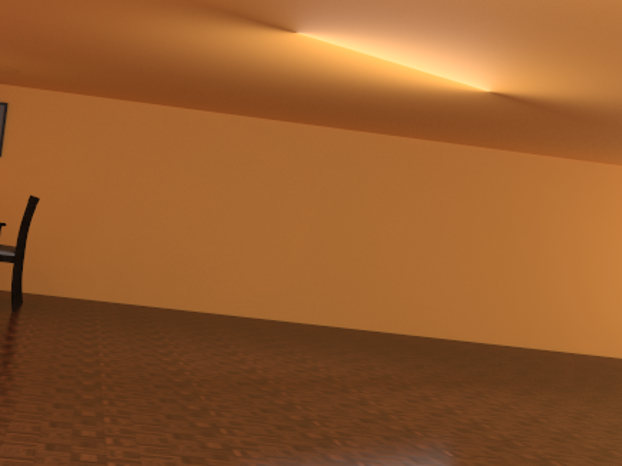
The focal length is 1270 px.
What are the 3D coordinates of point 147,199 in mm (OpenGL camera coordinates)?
(-1389, 286, -10751)

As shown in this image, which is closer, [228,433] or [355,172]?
[228,433]

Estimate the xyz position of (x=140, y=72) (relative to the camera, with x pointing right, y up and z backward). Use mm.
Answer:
(-1151, 1088, -8502)

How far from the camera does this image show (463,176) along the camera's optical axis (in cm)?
1123

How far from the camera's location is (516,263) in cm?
1133

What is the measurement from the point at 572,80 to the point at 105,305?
4915 millimetres

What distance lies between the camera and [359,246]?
436 inches

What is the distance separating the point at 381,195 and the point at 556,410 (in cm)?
470

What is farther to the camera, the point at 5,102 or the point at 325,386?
the point at 5,102

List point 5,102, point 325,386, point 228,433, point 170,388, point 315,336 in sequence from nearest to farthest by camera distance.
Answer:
point 228,433 → point 170,388 → point 325,386 → point 315,336 → point 5,102

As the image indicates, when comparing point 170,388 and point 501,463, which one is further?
point 170,388

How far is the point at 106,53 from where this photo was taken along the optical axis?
773 cm

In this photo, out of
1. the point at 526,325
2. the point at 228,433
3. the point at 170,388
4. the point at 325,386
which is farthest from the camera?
the point at 526,325

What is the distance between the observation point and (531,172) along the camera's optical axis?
11336mm

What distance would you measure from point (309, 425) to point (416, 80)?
293cm

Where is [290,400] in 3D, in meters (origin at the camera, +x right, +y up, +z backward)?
(-0.09, -0.75, -5.69)

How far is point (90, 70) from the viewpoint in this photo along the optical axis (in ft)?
28.8

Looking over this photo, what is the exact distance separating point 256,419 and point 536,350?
21.4 feet

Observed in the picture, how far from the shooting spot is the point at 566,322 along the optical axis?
37.4 feet

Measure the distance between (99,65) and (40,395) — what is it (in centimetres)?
388

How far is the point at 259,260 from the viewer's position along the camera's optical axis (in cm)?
1093

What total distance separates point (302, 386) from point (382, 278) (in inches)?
192

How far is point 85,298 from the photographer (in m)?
10.7
